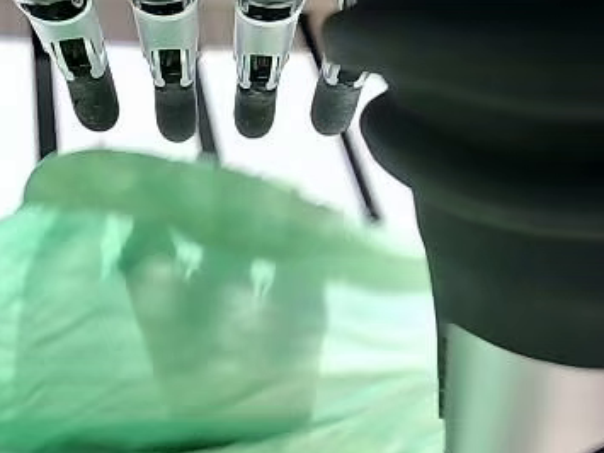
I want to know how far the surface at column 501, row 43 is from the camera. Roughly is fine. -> It's roughly 5cm from the lens.
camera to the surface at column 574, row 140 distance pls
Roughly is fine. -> Depth: 6cm.
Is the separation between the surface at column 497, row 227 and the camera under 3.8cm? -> no
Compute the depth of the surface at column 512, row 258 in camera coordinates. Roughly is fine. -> Depth: 7cm.
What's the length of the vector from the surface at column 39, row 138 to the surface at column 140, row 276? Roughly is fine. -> I'd say 13cm.
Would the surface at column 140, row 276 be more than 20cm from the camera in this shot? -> no
